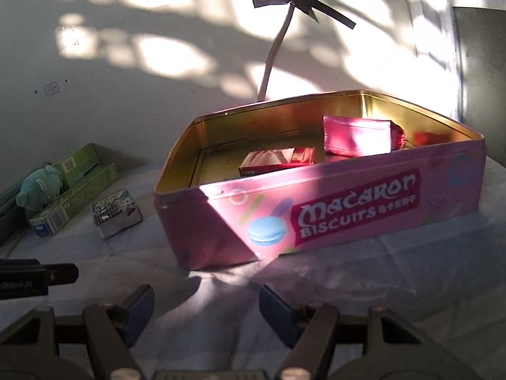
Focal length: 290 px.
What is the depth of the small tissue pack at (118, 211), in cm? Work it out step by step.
True size ≈ 5.6 cm
Endpoints: (94, 224), (136, 202)
Size in pixels = √((136 - 94)² + (224 - 202)²) = 47 px
Depth = focal length · true size / size in pixels = 290 · 5.6 / 47 = 34.6 cm
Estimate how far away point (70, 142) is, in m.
0.54
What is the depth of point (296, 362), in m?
0.06
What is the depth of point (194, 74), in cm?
47.1
